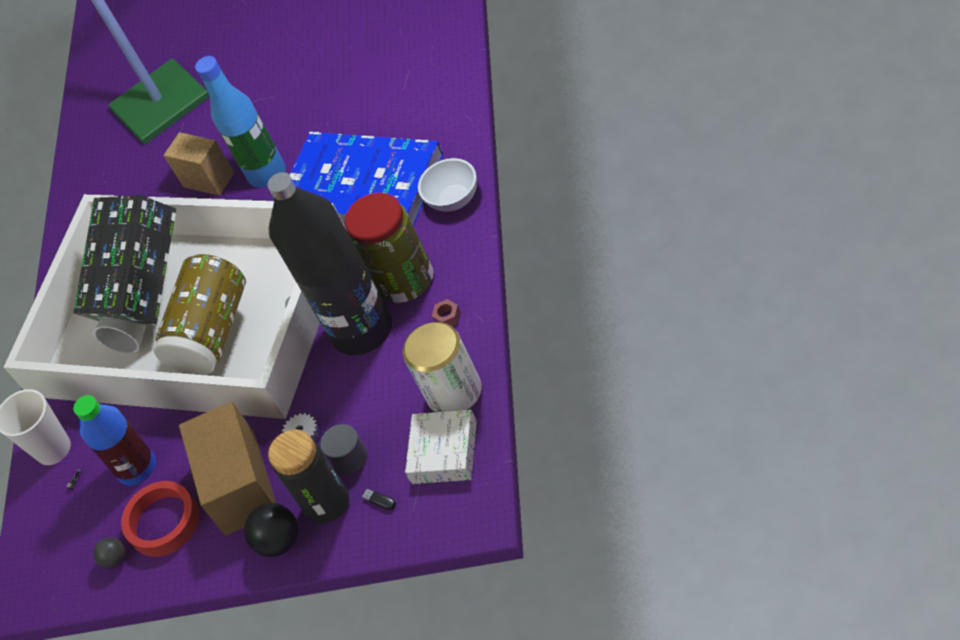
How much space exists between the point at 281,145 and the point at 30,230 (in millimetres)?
1548

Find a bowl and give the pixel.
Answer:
(448, 184)

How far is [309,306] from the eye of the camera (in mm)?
2279

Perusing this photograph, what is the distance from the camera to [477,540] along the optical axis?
204.9 cm

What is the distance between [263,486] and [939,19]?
2048mm

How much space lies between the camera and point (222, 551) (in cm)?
213.8

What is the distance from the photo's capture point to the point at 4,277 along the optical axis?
3826 mm

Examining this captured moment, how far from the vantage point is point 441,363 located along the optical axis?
2078 mm

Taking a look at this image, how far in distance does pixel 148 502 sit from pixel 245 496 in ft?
0.57

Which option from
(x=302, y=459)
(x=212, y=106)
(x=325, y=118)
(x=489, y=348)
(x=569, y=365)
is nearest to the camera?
(x=302, y=459)

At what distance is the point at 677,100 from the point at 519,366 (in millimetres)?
713

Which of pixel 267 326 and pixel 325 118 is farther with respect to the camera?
pixel 325 118

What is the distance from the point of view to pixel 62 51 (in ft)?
13.89

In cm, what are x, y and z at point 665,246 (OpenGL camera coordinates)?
(36.9, 14.6, -338.3)

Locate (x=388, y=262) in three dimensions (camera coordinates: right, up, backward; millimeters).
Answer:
(-119, 75, -2217)

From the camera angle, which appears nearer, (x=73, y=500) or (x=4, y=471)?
(x=73, y=500)

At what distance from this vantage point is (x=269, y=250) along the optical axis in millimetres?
2409

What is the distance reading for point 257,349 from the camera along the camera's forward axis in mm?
2310
